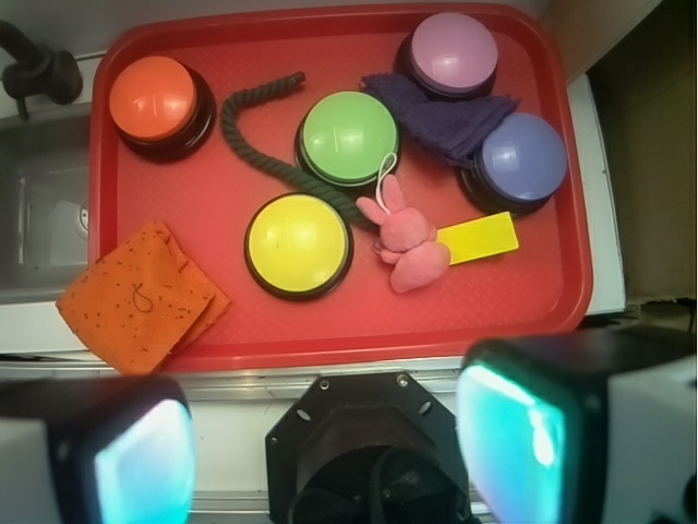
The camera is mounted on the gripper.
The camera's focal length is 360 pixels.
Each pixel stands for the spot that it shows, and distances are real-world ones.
As the crow flies, pixel (396, 345) to pixel (85, 367) is 25.7 centimetres.
The pink button at (454, 50) sits 27.2 centimetres from the camera.
Pixel (85, 367) appears at a camera distance of 28.7 centimetres.
Pixel (86, 43) sits 30.3 centimetres from the camera.
The depth of pixel (204, 379) is 28.8 centimetres.
For pixel (239, 106) versus pixel (65, 307), the deeper object is pixel (239, 106).
Relative to the camera, pixel (368, 95) sits at a depth of 28.7 centimetres.
In camera coordinates, pixel (396, 345) has a depth of 28.5 centimetres.
